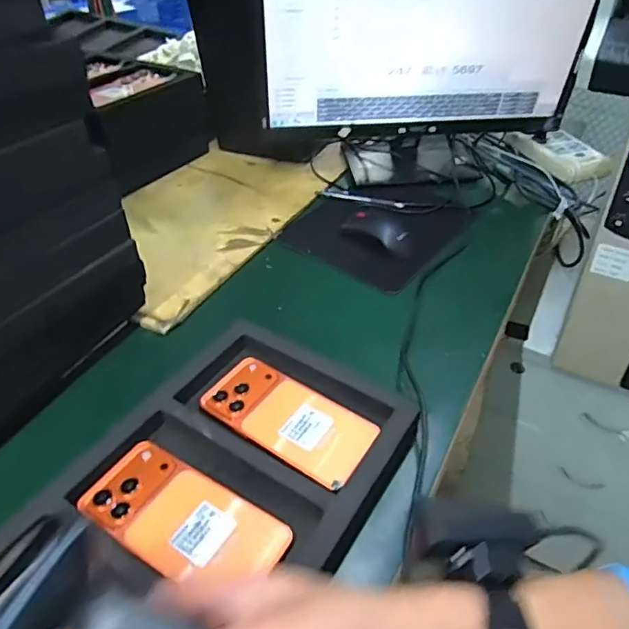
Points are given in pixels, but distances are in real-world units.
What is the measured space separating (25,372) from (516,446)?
0.789 metres

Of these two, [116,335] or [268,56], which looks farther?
[268,56]

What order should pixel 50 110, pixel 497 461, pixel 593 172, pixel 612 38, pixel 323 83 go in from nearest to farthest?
1. pixel 50 110
2. pixel 612 38
3. pixel 323 83
4. pixel 593 172
5. pixel 497 461

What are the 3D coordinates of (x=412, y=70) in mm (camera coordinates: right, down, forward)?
(151, -373, 788)

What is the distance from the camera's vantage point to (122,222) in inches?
21.00

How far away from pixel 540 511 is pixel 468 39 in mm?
819

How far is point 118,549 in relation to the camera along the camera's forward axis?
410 millimetres

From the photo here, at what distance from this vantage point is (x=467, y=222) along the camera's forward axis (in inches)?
29.60

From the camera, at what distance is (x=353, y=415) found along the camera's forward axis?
1.642ft

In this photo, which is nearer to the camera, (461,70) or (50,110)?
(50,110)

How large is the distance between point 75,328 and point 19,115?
0.671 feet

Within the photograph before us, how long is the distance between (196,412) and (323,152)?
580 millimetres

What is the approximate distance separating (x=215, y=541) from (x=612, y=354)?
1.838ft

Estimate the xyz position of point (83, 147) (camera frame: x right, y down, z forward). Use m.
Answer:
(-0.202, -0.147, 0.474)

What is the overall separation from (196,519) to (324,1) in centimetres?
64.4

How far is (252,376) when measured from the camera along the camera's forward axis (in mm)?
542

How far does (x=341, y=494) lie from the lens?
442mm

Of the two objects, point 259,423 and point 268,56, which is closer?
point 259,423

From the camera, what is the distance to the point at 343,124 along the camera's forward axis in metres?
0.838

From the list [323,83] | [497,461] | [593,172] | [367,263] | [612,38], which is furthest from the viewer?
[497,461]

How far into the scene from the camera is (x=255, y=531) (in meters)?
0.425

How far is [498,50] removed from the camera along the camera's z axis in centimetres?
78.5

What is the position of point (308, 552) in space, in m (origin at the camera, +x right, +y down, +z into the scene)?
(-0.003, 0.177, 0.408)
